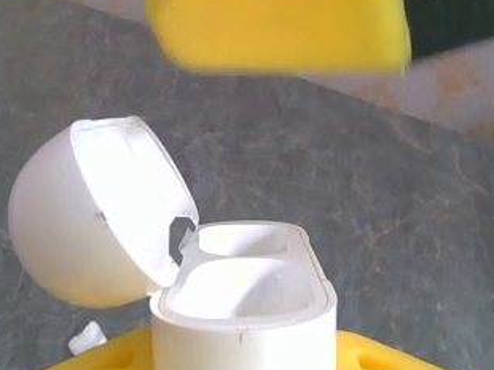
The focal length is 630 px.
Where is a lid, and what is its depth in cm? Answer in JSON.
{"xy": [104, 212], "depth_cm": 6.1}
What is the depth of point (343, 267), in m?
0.489
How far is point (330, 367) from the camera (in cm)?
6.8
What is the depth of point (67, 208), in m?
0.063
